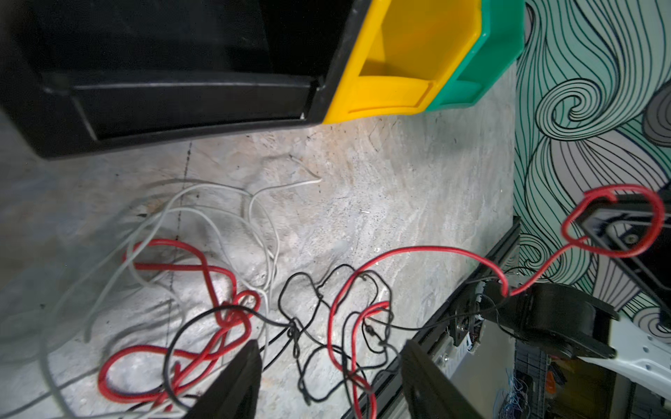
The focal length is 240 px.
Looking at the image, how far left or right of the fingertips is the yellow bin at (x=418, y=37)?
7.5 centimetres right
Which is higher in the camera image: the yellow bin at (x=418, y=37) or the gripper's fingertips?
the yellow bin at (x=418, y=37)
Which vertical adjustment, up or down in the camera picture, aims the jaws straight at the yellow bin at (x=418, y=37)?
up
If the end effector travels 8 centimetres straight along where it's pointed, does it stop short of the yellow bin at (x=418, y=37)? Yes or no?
yes
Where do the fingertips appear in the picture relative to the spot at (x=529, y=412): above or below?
above
